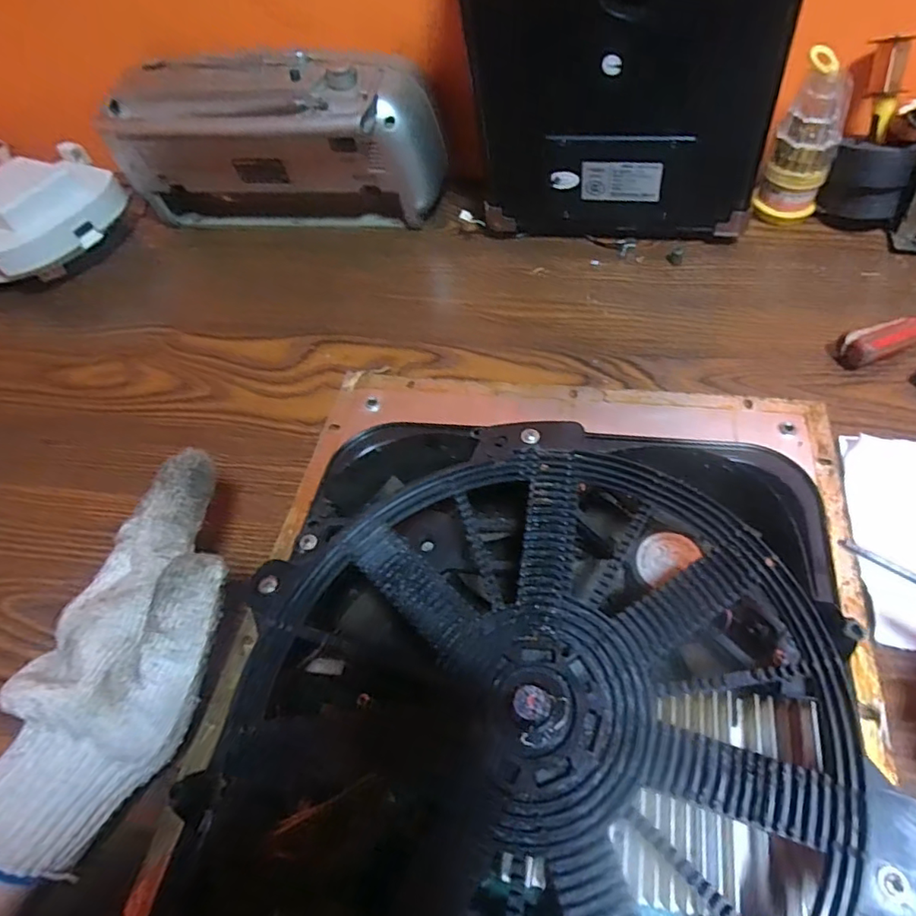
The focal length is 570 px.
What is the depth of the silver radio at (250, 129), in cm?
46.5
